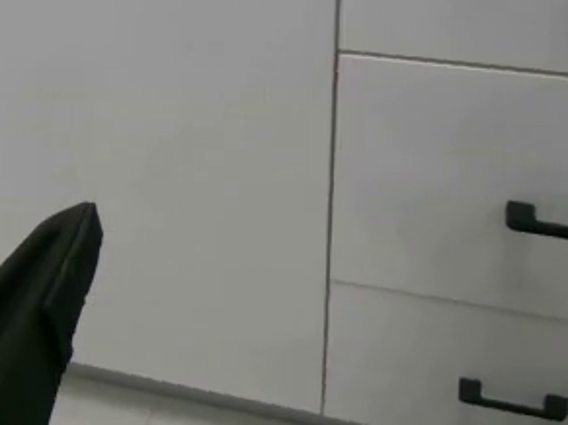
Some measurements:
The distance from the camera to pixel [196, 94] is 48.2 cm.
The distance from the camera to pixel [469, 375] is 57.0 cm.
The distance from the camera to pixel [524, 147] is 43.7 cm.
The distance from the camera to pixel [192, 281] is 59.3 cm.
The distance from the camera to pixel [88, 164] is 54.7 cm.
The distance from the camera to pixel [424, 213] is 48.7 cm.
